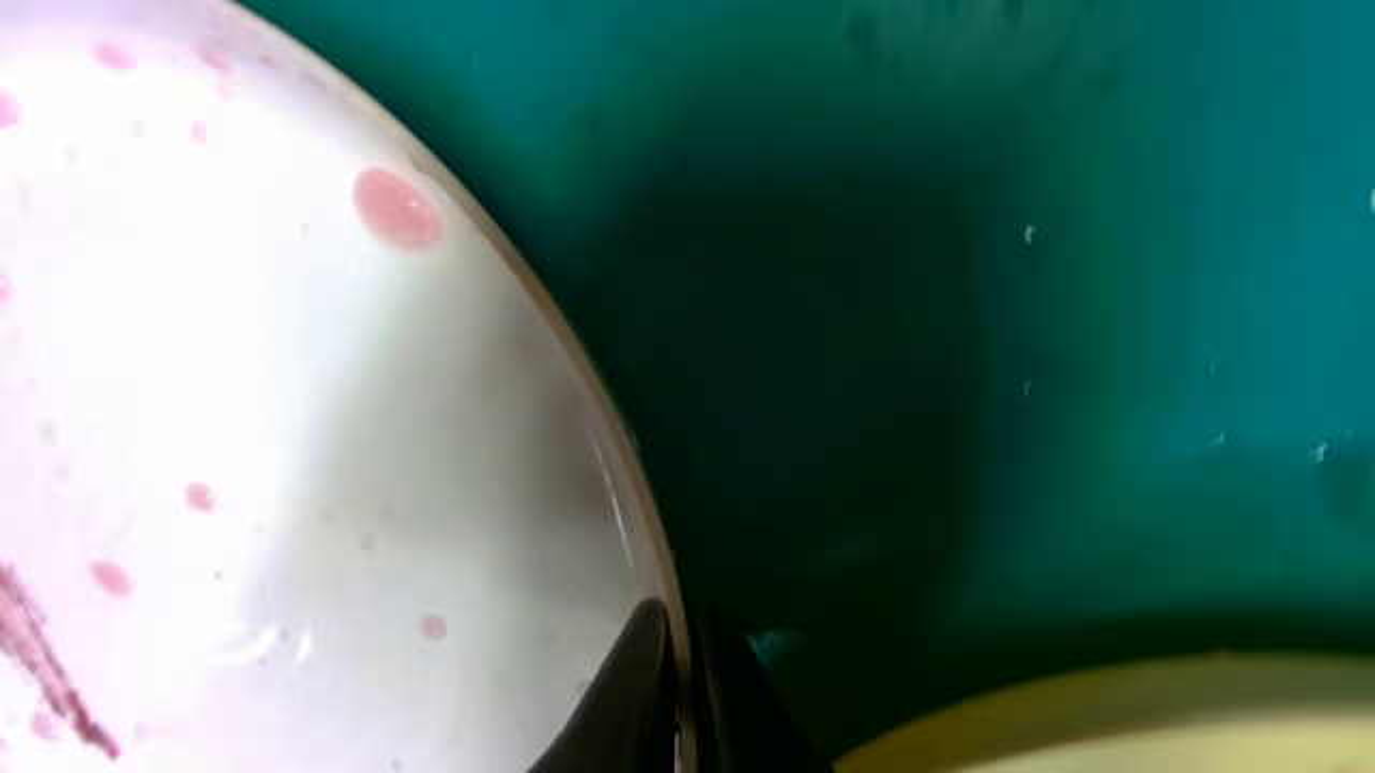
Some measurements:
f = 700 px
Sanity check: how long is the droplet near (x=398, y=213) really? 0.015 m
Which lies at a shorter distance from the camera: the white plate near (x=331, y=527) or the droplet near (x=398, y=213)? the droplet
